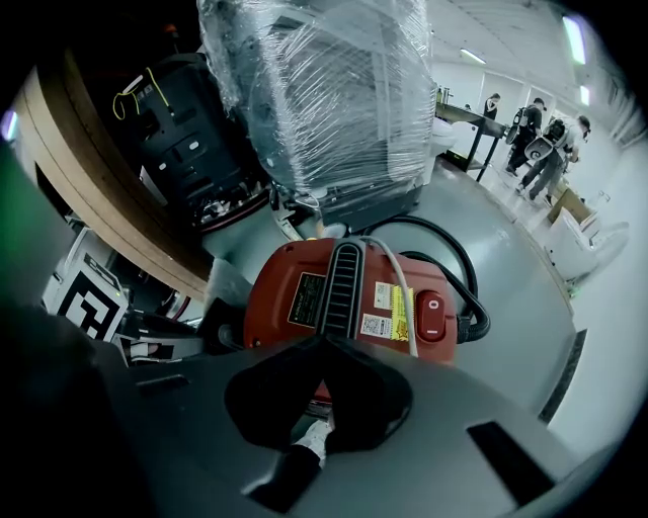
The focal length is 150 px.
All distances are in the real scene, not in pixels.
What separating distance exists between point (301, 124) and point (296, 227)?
54.9cm

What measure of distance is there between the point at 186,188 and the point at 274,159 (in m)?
0.699

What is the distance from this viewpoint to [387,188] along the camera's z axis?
1.832 feet

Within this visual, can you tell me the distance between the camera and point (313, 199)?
0.511 meters

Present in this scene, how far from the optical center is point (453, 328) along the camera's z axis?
129 mm

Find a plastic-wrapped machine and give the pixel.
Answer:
[325, 100]

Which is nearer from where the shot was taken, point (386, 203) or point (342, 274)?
point (342, 274)

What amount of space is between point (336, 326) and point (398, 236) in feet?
2.348

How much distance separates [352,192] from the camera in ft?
1.713

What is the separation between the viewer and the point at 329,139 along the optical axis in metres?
0.352

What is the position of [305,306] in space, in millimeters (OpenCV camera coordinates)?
(-19, 46, 154)

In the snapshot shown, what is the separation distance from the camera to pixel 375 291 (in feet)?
0.513

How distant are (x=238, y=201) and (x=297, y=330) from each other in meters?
1.005

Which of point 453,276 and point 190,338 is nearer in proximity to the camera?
point 190,338

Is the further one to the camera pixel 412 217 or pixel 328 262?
pixel 412 217

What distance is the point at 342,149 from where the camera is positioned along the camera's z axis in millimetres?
385

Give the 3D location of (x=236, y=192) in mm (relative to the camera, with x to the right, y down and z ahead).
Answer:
(-552, -435, 852)

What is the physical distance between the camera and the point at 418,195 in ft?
2.272
